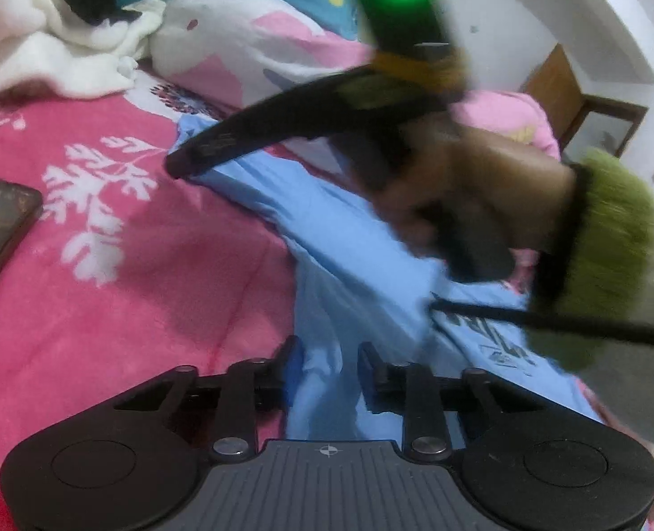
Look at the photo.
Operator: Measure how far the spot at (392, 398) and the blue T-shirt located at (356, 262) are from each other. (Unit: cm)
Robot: 16.8
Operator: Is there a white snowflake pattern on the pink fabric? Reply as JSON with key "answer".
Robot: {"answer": "yes"}
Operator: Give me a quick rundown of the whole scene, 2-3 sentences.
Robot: A black gripper with two jaws is at the bottom of the frame, over a light blue garment lying on a pink blanket with a white snowflake print. A person with a fuzzy green sleeve holds a black handheld device with a cable and a green light above it. More bedding is piled up behind, with white walls in the background.
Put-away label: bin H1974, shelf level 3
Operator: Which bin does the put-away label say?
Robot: Bin H1974
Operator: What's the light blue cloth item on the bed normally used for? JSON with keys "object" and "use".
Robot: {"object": "light blue garment", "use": "worn as clothing"}
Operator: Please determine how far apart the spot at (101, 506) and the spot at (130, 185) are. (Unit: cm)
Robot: 18.2
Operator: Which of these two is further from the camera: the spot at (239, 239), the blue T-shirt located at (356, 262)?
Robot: blue T-shirt located at (356, 262)
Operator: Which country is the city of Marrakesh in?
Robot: Marrakesh is in Morocco.
